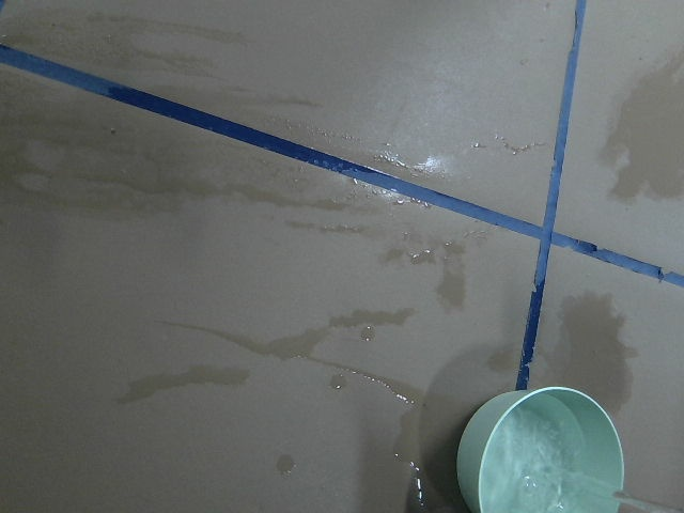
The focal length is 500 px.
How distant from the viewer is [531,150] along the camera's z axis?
39.2 centimetres

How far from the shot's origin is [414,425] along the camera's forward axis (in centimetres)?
34.4

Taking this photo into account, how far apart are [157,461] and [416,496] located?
17.3 cm

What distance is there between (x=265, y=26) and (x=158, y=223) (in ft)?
0.484

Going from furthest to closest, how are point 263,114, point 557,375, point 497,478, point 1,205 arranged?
point 557,375 > point 497,478 > point 263,114 > point 1,205

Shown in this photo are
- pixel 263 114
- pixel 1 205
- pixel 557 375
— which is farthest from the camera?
pixel 557 375

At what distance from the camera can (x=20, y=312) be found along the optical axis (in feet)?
0.887

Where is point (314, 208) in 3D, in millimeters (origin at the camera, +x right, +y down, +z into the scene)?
(-18, -34, 330)

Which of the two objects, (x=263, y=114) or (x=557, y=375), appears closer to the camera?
(x=263, y=114)

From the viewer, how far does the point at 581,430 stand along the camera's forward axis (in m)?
0.364

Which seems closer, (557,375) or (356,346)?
(356,346)

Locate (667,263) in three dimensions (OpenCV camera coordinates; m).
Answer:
(0.284, 0.004, 0.433)

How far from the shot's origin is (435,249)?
0.358 m

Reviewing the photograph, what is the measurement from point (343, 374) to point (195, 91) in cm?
20.4

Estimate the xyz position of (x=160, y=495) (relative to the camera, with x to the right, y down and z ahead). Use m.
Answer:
(-0.106, 0.137, 0.289)

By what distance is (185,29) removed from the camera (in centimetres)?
30.9

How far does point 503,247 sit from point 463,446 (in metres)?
0.148

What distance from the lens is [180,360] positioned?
29.6 centimetres

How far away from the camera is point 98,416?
280mm

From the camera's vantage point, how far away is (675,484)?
0.421 meters

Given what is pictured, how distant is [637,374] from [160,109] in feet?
1.372

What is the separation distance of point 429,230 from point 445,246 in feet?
0.056
